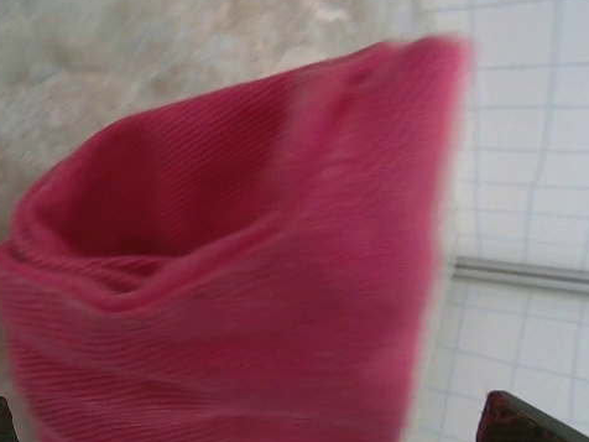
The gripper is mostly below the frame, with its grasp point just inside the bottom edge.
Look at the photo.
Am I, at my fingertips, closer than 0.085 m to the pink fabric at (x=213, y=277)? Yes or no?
yes
